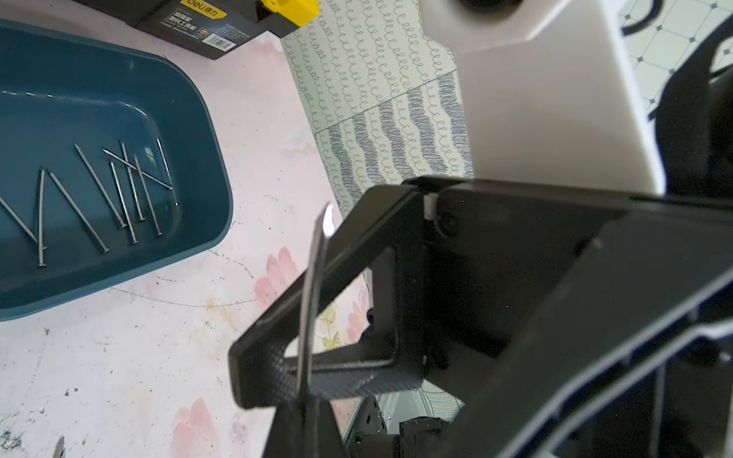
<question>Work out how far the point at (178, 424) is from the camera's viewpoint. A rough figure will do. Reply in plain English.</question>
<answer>Seen from the camera, the point at (178, 424) lies at a depth of 33 centimeters.</answer>
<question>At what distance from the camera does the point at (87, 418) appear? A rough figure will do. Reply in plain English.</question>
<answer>The estimated depth of the point at (87, 418) from the camera is 26 centimeters.</answer>
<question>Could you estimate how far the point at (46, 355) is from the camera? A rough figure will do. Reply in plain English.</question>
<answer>The depth of the point at (46, 355) is 25 centimeters.</answer>
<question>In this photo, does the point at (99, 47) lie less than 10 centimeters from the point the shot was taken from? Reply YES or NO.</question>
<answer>NO</answer>
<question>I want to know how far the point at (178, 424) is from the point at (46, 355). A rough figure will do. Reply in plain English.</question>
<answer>The straight-line distance between the point at (178, 424) and the point at (46, 355) is 13 centimeters.</answer>
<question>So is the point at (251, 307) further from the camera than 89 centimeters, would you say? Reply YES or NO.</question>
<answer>NO</answer>
